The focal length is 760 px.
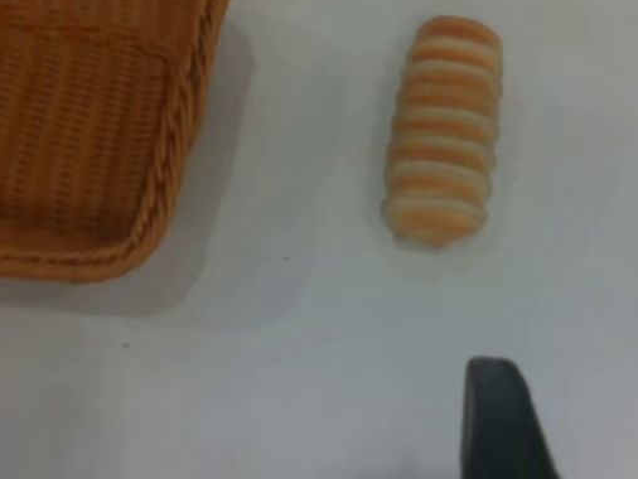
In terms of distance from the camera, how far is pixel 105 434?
425mm

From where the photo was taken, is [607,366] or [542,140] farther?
[542,140]

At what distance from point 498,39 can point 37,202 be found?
29.2 centimetres

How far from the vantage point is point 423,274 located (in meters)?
0.453

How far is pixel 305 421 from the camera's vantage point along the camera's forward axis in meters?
0.428

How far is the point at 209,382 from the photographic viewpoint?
0.433 metres

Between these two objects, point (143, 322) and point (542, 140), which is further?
point (542, 140)

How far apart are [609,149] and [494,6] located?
0.121m

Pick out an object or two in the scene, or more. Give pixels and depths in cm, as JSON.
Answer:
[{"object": "long bread", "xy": [444, 131], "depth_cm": 43.7}, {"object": "basket", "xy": [64, 90], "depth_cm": 47.6}]

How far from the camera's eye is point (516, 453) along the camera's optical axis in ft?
0.313

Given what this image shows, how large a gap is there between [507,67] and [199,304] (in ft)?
0.811

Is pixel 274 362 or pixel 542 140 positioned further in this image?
pixel 542 140

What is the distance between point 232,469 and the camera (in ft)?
1.381

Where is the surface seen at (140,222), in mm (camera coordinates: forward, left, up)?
(358, 83, 8)

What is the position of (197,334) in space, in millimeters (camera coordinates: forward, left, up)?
(441, 69, -54)

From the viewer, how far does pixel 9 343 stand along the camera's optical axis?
43.9 centimetres

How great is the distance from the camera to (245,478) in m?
0.420

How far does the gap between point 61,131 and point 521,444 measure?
16.63 inches
